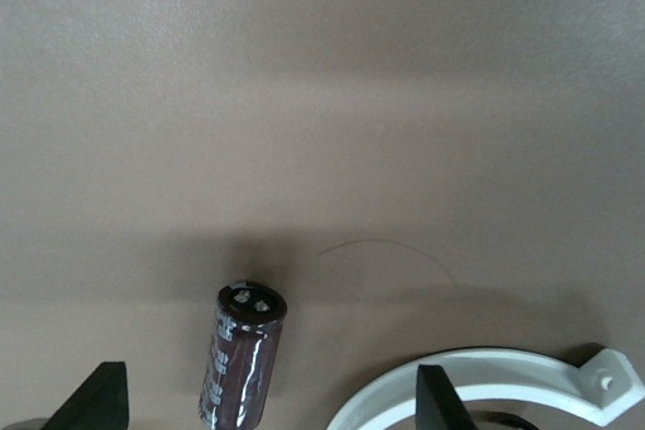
- fingertips to the dark brown electrolytic capacitor at x=242, y=357 along approach axis (metres): 0.035
- lateral gap to the dark brown electrolytic capacitor at x=242, y=357 (metres; count right as positive): -0.014
